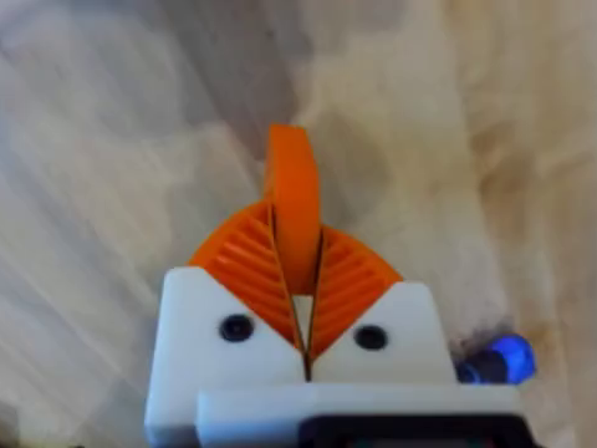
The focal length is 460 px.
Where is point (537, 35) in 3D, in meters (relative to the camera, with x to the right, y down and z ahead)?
(0.144, -0.114, 0.272)

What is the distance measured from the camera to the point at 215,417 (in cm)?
11.5

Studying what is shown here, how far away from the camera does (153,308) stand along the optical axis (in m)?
0.301

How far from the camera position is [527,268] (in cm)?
37.0

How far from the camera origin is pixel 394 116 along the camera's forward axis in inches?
10.87

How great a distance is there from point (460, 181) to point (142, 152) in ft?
0.679

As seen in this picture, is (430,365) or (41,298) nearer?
(430,365)

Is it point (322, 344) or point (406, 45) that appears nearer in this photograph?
point (322, 344)

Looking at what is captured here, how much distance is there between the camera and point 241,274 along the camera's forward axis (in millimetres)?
160

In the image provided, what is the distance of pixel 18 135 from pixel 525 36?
0.950ft

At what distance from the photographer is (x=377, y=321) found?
0.485ft

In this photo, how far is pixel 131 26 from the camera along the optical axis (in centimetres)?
22.0

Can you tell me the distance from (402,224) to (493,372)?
0.163 m

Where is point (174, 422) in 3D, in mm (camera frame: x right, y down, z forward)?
(-31, 50, 116)

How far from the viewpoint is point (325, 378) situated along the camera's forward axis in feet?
0.415

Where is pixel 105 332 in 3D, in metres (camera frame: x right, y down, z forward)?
(-0.128, 0.072, 0.301)

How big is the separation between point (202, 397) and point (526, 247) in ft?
1.042

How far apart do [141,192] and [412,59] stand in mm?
174

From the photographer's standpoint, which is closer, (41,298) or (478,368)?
(41,298)

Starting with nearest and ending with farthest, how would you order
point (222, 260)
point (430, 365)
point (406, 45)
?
point (430, 365) < point (222, 260) < point (406, 45)

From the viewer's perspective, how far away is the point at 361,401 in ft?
0.342

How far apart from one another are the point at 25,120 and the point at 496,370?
37.9 cm

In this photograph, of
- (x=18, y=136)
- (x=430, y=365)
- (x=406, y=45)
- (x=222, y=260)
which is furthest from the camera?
(x=406, y=45)
